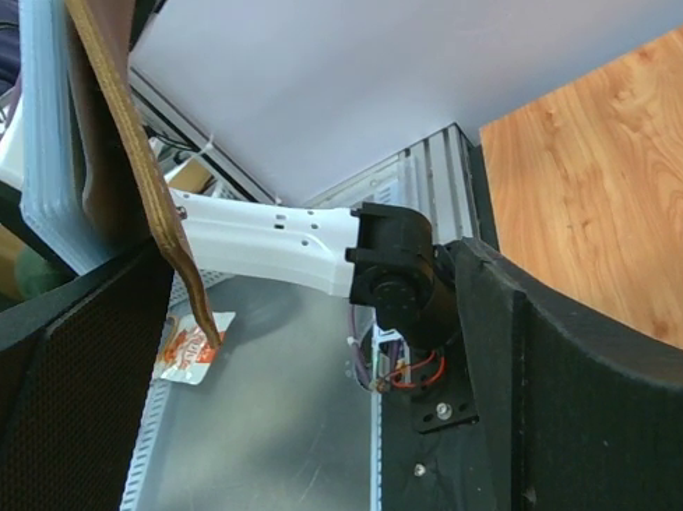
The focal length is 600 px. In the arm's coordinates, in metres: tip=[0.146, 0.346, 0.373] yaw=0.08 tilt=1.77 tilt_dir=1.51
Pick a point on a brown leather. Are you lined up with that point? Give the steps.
Brown leather: at (90, 14)
Going straight down, the gripper lands at: (314, 251)
Gap right in the picture: about -0.002 m
Gap up in the picture: about 0.003 m
Picture right, in the arm's axes = (cos(yaw), sin(yaw)) = (cos(0.08), sin(0.08)) = (0.997, 0.080)
Picture up, in the arm's axes = (-sin(yaw), cos(yaw)) = (-0.080, 0.997)
Move = gap right * picture right + gap up * picture up = -0.002 * (0.997, 0.080) + 0.003 * (-0.080, 0.997) = (-0.002, 0.003) m
Target = tip + move = (0.146, 0.346) + (-0.002, 0.003) = (0.144, 0.349) m
Length of the move = sqrt((-0.002)^2 + 0.003^2) = 0.004 m
Lined up (within 0.02 m)? 0.004 < 0.02, so yes
